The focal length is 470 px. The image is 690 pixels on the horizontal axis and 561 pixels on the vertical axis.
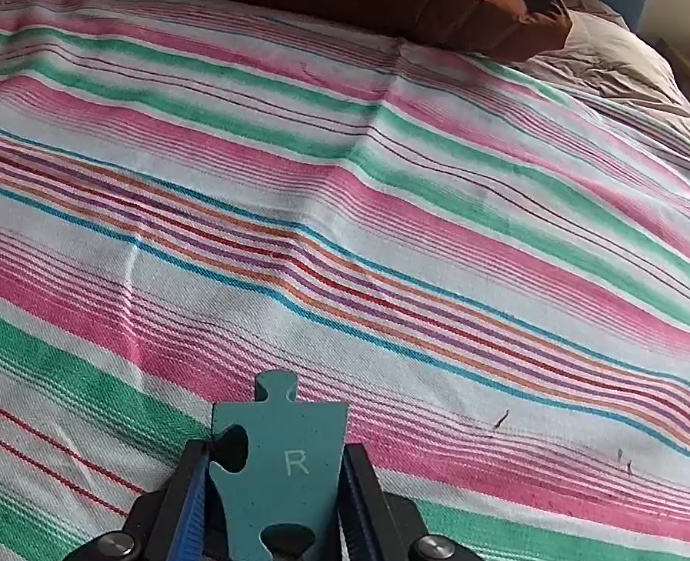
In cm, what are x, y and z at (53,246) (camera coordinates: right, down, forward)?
(-9.9, -1.4, 14.0)

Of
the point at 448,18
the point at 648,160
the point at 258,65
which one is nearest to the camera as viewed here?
the point at 258,65

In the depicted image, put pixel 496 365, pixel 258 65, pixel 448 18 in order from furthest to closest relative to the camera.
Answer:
pixel 448 18 → pixel 258 65 → pixel 496 365

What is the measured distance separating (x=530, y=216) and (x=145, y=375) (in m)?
0.181

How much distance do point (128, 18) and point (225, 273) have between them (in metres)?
0.229

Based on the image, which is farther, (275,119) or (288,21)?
(288,21)

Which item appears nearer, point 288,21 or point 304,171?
point 304,171

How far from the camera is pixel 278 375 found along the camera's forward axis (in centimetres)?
11.9

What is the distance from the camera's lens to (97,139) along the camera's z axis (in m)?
0.178

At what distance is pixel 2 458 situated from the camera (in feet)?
0.309

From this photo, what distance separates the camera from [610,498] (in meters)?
0.133

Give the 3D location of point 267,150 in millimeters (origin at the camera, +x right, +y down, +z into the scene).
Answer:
(-32, -56, 196)

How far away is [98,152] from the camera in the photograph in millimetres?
174

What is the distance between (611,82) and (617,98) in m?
0.025

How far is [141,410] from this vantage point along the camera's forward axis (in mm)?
115

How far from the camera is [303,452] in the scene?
10.6 centimetres

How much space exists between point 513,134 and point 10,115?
0.271 meters

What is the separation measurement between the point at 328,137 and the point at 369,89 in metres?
0.060

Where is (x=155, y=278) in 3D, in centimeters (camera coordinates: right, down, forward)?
(-6.0, -0.1, 14.3)

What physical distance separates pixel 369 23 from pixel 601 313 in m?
0.245

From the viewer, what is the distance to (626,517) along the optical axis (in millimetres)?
130

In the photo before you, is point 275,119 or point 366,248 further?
point 275,119

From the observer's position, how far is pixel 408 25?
0.297 m
